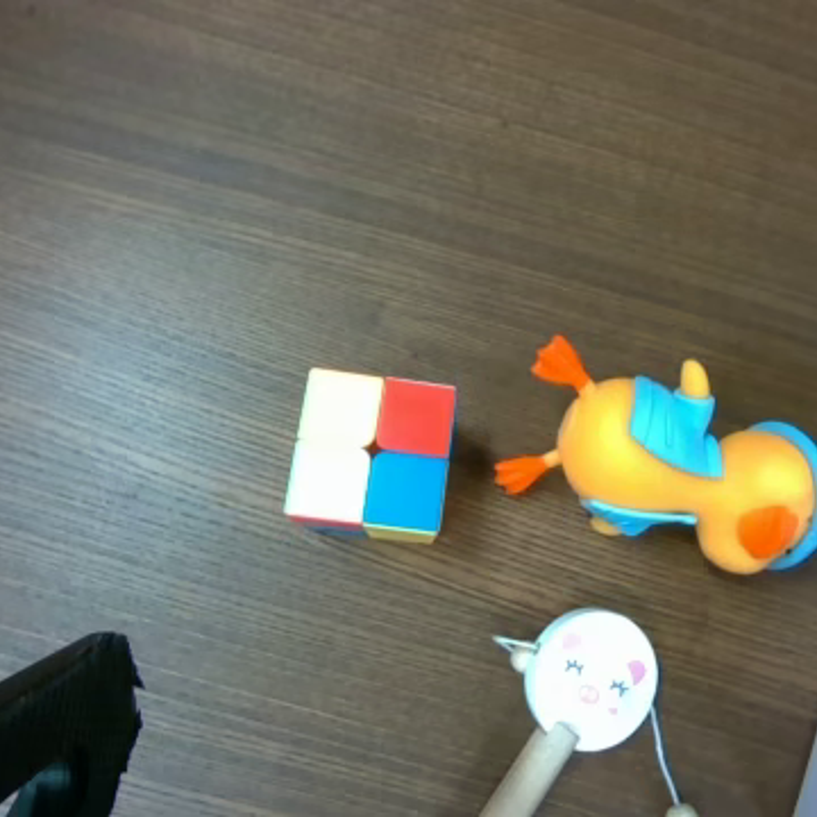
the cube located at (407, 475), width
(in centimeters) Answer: I'd put it at 2.3 centimeters.
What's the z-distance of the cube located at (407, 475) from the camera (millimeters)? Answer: The camera is 238 millimeters from the cube located at (407, 475).
